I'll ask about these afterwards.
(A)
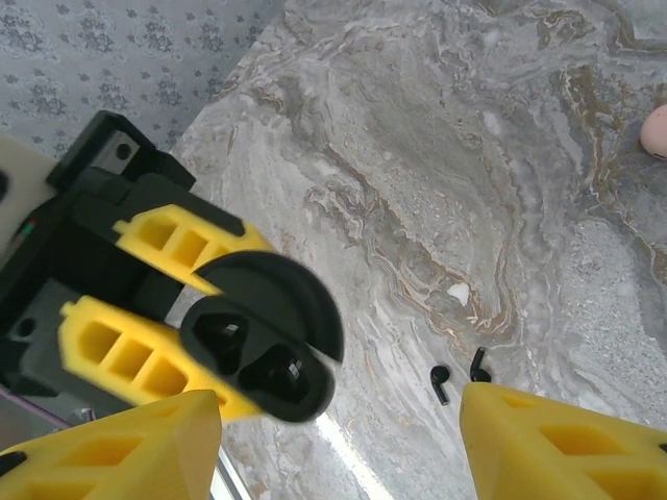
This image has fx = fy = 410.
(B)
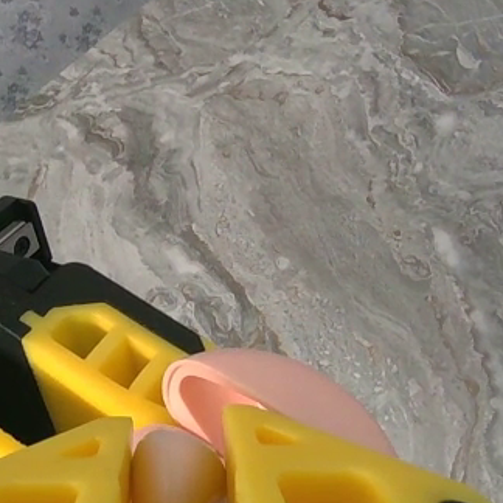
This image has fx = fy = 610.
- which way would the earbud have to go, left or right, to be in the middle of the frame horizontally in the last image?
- right
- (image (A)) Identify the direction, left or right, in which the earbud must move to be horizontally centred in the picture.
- left
